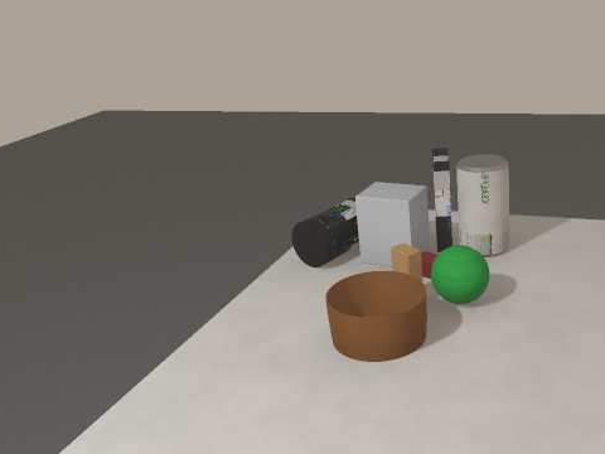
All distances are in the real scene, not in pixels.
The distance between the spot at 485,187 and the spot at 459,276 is 15.8cm.
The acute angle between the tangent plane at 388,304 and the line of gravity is 5 deg.
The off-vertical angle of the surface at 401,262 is 0 deg.
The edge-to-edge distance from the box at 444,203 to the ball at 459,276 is 10.6cm.
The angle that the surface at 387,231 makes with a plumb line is 0 deg.
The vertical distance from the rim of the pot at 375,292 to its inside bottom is 5.0cm.
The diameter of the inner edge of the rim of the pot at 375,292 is 10.4cm.
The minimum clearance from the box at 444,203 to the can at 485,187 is 1.0cm.
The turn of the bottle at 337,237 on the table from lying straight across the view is 46 deg.
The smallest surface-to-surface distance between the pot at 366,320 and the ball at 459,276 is 3.1cm.
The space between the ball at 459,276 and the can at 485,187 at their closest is 8.4cm.
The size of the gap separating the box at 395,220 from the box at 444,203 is 0.9cm.
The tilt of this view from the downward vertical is 69 deg.
